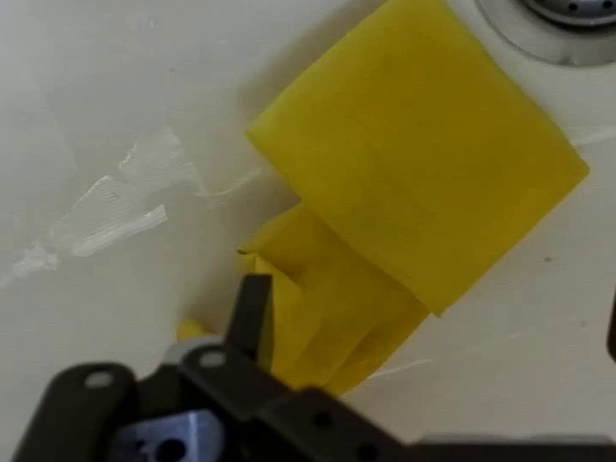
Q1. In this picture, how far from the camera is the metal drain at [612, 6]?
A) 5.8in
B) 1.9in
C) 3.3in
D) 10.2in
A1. D

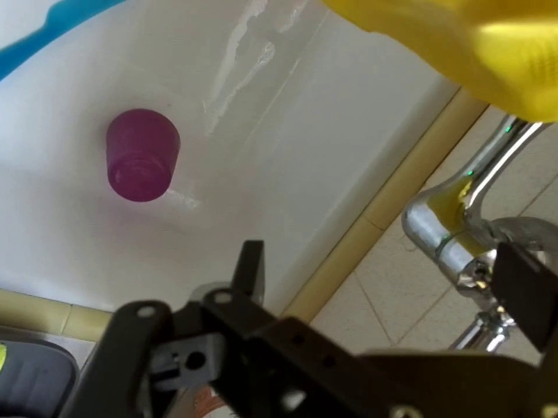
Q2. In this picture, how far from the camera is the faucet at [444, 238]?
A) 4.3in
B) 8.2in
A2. B

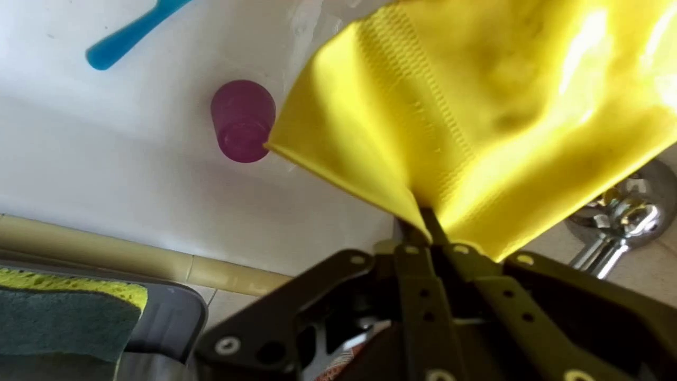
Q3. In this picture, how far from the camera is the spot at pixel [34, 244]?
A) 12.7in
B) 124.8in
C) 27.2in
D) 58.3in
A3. A

